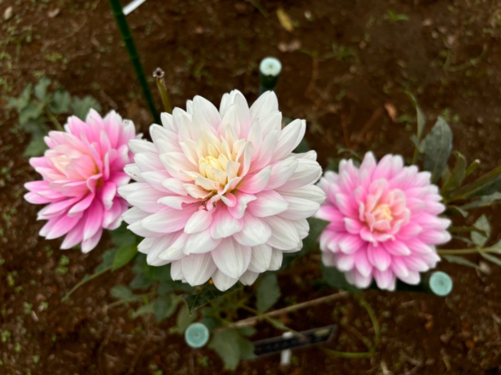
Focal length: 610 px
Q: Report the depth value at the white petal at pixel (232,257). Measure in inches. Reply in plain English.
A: I'd estimate 15.8 inches.
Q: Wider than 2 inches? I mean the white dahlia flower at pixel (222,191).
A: yes
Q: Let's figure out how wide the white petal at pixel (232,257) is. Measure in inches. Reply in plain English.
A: Just about 1.0 inches.
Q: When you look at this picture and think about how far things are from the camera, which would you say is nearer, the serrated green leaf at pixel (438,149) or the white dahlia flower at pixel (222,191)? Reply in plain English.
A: Pretty sure it's the white dahlia flower.
